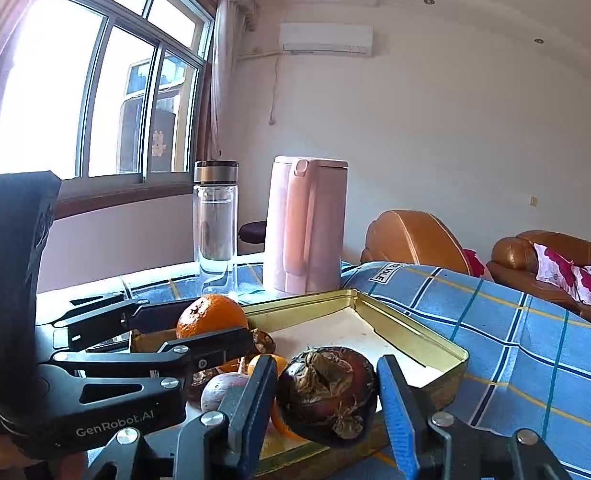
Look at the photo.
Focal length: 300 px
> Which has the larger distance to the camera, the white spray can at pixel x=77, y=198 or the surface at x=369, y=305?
white spray can not visible
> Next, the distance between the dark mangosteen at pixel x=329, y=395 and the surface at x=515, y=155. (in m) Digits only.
2.97
